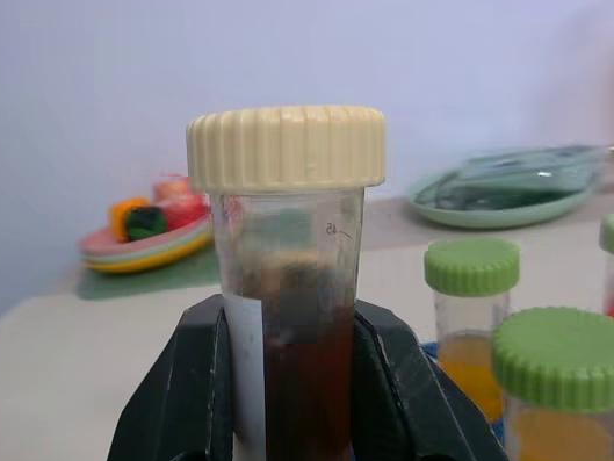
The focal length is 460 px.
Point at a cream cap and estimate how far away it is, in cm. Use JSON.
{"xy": [303, 148], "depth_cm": 6.6}
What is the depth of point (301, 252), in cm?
7.2
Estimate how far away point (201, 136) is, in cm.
7.1
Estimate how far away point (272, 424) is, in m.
0.079
